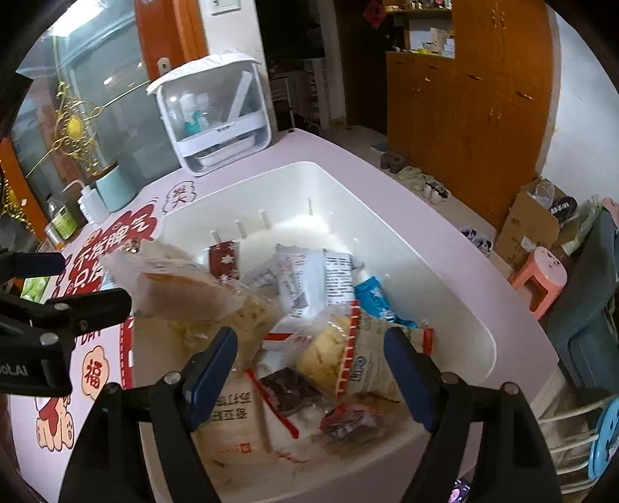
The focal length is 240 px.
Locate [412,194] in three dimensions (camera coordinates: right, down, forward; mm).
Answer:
(176, -123, 369)

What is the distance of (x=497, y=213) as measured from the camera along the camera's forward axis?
122.2 cm

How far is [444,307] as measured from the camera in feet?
0.518

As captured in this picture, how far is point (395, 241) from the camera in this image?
0.192 metres

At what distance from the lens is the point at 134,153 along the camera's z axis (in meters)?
0.548

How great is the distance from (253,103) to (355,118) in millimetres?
2919

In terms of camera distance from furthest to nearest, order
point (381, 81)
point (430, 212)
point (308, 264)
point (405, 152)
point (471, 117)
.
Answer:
point (381, 81) → point (405, 152) → point (471, 117) → point (430, 212) → point (308, 264)

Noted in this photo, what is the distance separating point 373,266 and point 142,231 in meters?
0.475

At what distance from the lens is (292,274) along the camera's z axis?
8.72 inches

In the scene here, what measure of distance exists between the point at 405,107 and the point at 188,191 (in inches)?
72.60

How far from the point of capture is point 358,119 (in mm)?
2773

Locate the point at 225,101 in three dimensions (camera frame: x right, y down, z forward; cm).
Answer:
(-20.7, -40.2, 44.8)

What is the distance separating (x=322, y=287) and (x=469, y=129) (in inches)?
65.86

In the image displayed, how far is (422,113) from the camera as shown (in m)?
1.398

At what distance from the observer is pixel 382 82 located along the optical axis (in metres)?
2.021

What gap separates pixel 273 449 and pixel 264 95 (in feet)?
2.258

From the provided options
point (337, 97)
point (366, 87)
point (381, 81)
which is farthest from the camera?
point (337, 97)

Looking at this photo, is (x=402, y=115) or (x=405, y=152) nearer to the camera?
(x=402, y=115)

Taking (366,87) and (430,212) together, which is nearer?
(430,212)

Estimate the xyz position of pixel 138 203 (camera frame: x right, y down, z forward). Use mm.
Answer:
(-485, -177, 522)

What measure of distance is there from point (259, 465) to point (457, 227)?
5.285 ft

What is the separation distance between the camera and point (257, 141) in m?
0.565

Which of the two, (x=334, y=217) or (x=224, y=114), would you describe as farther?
(x=224, y=114)
